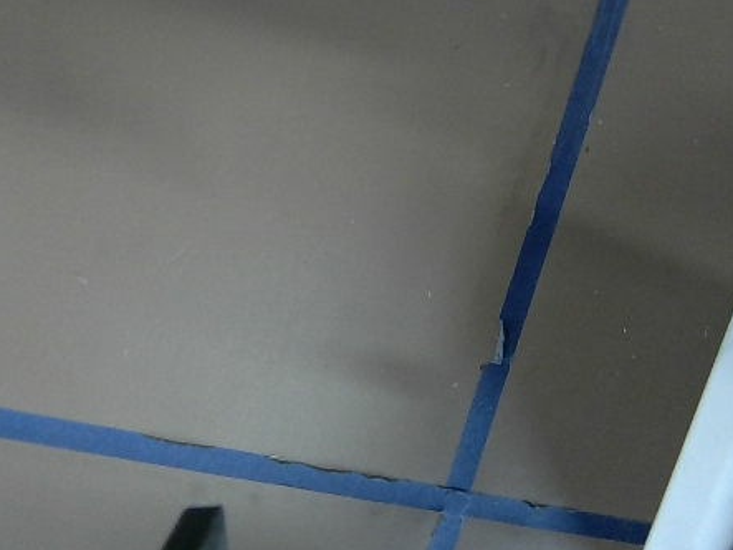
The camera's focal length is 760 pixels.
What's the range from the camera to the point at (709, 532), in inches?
5.3 inches.
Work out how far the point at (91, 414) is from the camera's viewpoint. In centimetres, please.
25.9 centimetres.
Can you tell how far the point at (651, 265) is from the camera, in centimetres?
27.8 centimetres.
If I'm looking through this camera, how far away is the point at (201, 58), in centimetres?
23.5 centimetres.
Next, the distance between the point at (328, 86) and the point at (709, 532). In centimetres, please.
16.8 centimetres.
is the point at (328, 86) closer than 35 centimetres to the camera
Yes.
